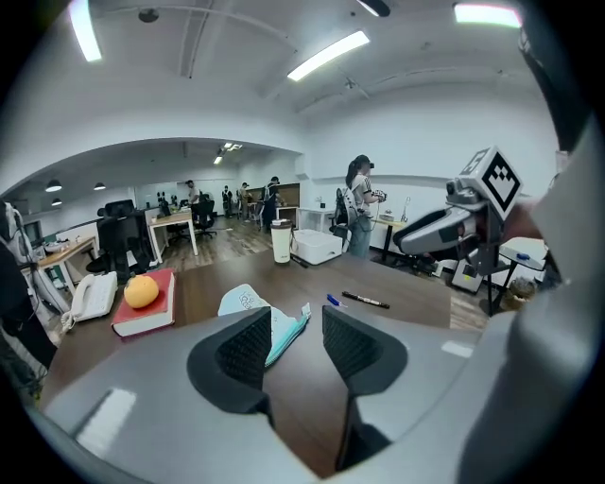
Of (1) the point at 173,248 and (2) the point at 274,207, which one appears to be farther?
(2) the point at 274,207

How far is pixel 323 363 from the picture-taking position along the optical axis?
0.213m

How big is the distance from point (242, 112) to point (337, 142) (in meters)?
2.041

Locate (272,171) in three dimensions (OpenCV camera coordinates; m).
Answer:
(-0.896, -2.303, 4.502)

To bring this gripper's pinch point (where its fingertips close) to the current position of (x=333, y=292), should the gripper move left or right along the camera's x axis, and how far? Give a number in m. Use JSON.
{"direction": "right", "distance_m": 0.098}

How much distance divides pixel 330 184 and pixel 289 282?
122.83 inches

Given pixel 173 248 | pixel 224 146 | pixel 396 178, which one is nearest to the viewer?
pixel 396 178

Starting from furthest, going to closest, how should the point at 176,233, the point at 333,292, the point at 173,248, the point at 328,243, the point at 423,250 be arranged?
the point at 176,233
the point at 173,248
the point at 328,243
the point at 333,292
the point at 423,250

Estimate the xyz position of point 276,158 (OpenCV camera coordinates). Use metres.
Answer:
(-0.741, -2.654, 4.246)

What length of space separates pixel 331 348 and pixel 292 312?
0.950ft

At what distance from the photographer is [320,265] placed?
0.603 metres

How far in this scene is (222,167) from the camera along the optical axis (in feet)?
17.503

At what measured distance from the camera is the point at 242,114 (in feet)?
7.073

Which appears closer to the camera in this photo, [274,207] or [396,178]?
[396,178]

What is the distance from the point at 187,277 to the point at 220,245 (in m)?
2.801

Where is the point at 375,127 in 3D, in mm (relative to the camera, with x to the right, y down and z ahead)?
(1396, -2057, 2012)

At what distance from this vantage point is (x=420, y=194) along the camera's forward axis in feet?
6.041

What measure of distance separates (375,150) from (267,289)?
2883 millimetres

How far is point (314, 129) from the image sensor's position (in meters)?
2.990

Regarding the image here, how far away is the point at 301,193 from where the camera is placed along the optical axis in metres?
3.769

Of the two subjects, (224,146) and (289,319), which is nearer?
(289,319)

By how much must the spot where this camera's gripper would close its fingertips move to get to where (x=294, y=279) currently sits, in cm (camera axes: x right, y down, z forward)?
(-2.5, 9.0, 39.0)

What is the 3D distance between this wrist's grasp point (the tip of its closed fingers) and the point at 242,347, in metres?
0.060

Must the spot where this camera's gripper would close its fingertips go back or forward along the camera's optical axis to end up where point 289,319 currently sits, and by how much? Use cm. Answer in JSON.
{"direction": "forward", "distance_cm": 19.8}

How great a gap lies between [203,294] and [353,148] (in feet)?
10.437

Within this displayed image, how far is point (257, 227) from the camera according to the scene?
4611mm

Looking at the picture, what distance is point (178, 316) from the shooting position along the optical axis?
0.949 feet
